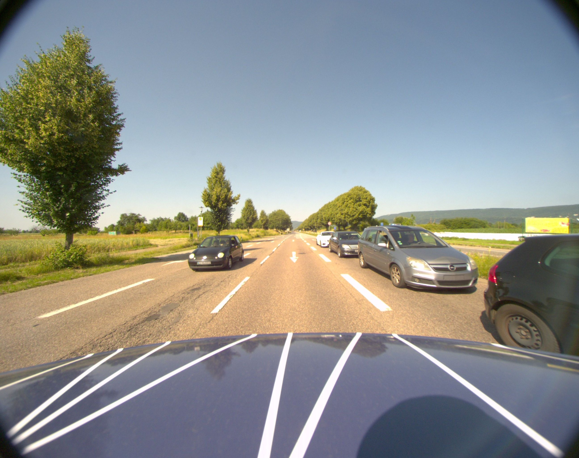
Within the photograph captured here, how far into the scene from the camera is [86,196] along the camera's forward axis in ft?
31.3

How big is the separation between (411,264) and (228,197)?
26968mm

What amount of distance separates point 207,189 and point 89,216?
60.7 feet

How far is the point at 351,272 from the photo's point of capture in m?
7.90

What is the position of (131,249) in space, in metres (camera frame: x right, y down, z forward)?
(-15.15, 1.77, 19.31)

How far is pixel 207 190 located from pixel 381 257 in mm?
27152

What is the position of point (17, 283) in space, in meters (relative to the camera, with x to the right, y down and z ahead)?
(-10.46, 1.99, 7.78)

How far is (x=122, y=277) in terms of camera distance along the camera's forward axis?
8120 mm

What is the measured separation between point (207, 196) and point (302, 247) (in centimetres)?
1596

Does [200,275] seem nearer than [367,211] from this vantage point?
Yes

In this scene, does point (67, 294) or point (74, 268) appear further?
point (74, 268)

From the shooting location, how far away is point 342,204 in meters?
70.3

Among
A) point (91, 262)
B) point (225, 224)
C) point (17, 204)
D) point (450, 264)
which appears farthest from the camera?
point (225, 224)

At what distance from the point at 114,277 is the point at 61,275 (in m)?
2.78

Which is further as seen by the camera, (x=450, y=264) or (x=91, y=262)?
(x=91, y=262)

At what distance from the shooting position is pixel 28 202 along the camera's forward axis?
29.1ft

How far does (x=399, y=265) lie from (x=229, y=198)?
26.3 meters

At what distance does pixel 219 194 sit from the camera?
89.2ft

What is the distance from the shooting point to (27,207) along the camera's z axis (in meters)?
8.58

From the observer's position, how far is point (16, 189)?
334 inches

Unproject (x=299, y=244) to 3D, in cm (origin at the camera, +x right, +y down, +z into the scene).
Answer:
(99, 151, 2294)

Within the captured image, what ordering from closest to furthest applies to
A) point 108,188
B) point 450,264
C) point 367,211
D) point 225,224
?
1. point 450,264
2. point 108,188
3. point 225,224
4. point 367,211

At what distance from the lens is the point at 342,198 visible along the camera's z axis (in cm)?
7024
